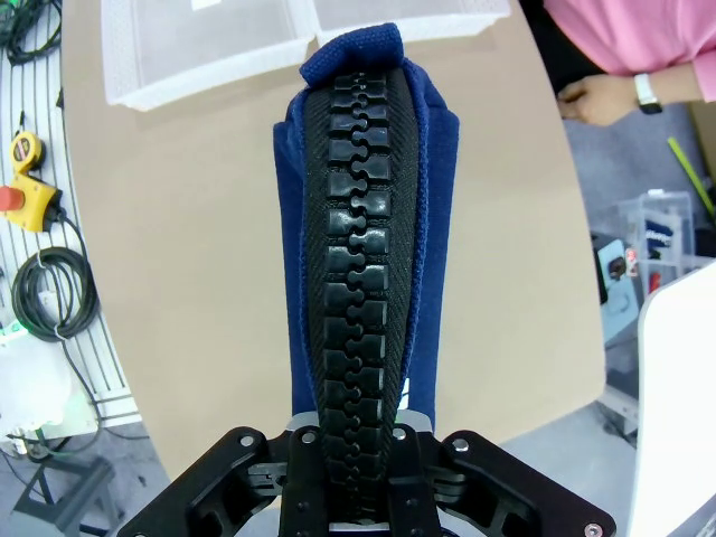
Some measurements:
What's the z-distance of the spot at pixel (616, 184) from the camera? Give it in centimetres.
142.4 cm.
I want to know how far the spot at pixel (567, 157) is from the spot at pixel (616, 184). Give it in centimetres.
128.9 cm.
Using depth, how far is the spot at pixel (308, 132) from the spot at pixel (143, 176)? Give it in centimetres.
40.2 cm.
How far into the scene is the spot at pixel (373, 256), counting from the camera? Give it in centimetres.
7.6 cm.
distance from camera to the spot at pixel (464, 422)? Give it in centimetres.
46.7 cm.
